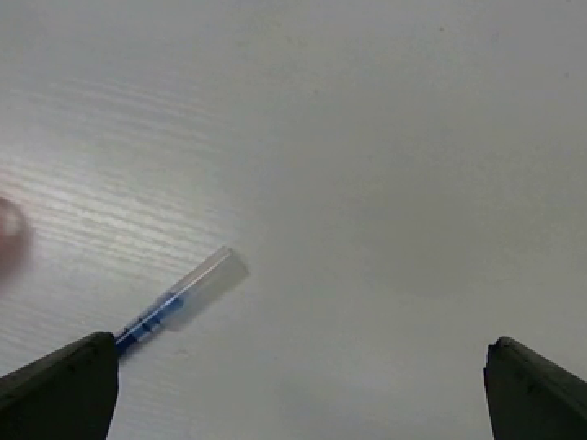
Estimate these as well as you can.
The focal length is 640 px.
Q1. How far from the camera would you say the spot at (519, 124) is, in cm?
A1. I'd say 29.2 centimeters.

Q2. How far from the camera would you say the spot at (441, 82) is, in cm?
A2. I'd say 29.6 centimeters.

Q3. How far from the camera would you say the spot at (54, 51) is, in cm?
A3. I'd say 30.7 centimeters.

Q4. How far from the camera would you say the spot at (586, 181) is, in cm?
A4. I'd say 28.6 centimeters.

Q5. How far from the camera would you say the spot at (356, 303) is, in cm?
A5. I'd say 28.3 centimeters.

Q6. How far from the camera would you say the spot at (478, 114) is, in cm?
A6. I'd say 29.3 centimeters.

